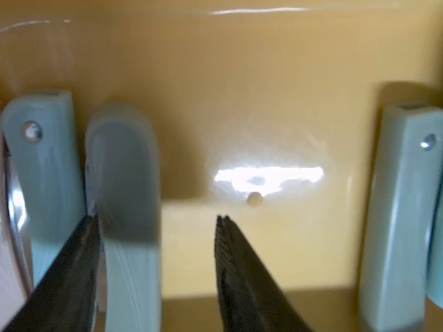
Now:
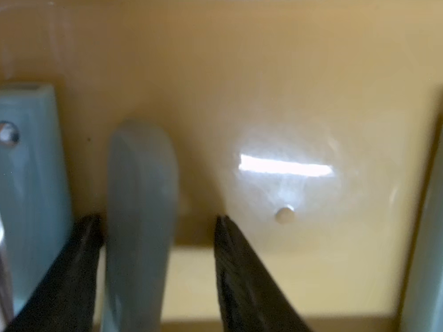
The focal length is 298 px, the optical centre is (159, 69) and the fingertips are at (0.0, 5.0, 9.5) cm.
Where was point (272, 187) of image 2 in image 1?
[243, 175]
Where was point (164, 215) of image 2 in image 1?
[153, 201]
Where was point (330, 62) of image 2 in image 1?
[286, 66]
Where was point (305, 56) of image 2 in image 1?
[265, 63]
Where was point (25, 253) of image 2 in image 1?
[45, 232]
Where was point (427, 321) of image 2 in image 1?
[378, 288]
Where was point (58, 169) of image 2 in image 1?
[71, 161]
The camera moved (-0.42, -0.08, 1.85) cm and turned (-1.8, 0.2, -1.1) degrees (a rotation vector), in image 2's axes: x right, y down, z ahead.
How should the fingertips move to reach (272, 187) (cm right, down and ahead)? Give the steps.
In image 1: (243, 175)
Lens distortion: small
Without the rotation = (243, 175) rotated by (1.8, -0.2, 1.1) degrees = (239, 166)
Disparity in x = 239 - 272 = -33 px
Pixels from centre = 239 - 159 = 80 px
Depth = (focal length * move right - pixels from centre * move ahead) / disparity = (298 * (-0.42) - 80 * 1.85) / (-33) = (-125.16 - 148) / (-33) = -273.16 / (-33) = 8.3 cm
Right of the camera ~ 3.1 cm
Down from the camera ~ 3.1 cm
Offset = (right, down, depth) - fingertips = (3.1, 3.1, 8.3) - (0.0, 5.0, 9.5) = (3.1, -1.9, -1.2) cm
Would the fingertips close on that exact spot? no
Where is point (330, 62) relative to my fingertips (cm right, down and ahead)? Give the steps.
In image 1: (286, 66)
Lens distortion: small
Without the rotation = (286, 66) rotated by (1.8, -0.2, 1.1) degrees = (285, 59)
Disparity in x = 285 - 330 = -45 px
Pixels from centre = 285 - 159 = 126 px
Depth = (focal length * move right - pixels from centre * move ahead) / disparity = (298 * (-0.42) - 126 * 1.85) / (-45) = (-125.16 - 233.1) / (-45) = -358.26 / (-45) = 8.0 cm
Right of the camera = (x - centre x) * depth / focal length = (330 - 159) * 8.0 / 298 = 4.6 cm
Down from the camera = (y - centre y) * depth / focal length = (62 - 69) * 8.0 / 298 = -0.2 cm
Offset = (right, down, depth) - fingertips = (4.6, -0.2, 8.0) - (0.0, 5.0, 9.5) = (4.6, -5.2, -1.5) cm
Would the fingertips close on that exact spot? no
